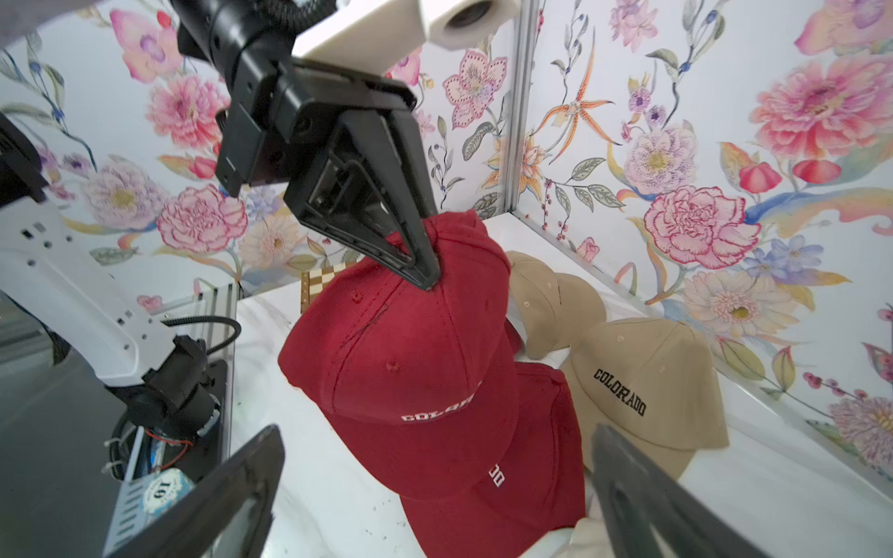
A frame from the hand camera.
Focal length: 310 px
With y growing downward, would a filter keeping objects whose y is greater than the y of the red cap seen at 398,355 keep the brim seen at 429,460?
(A) no
(B) yes
=> B
An arm moving in from the image's left side grabs the first object it reaches horizontally. Which is it, the tan cap seen at 637,367 or the red cap seen at 398,355?
(A) the tan cap
(B) the red cap
=> B
Raising the minimum range of a depth filter until one of the tan cap seen at 637,367 or the brim seen at 429,460 is dropped, which goes first?
(A) the brim
(B) the tan cap
=> A
Dragging a cursor across the photo from the right edge to the left edge, which would it pass first, the tan cap seen at 637,367 or the brim seen at 429,460?
(A) the tan cap
(B) the brim
=> A
If the camera were focused on the red cap seen at 398,355, would switching to the tan cap seen at 637,367 mean focusing farther away?
(A) no
(B) yes
=> B
